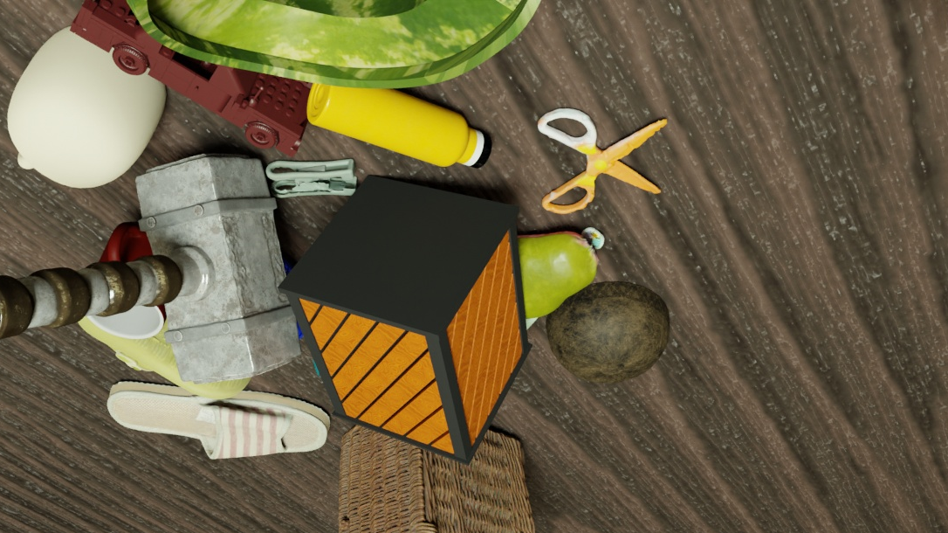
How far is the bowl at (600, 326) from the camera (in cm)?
78.7
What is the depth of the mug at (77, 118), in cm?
60.2
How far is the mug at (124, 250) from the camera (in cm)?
73.1
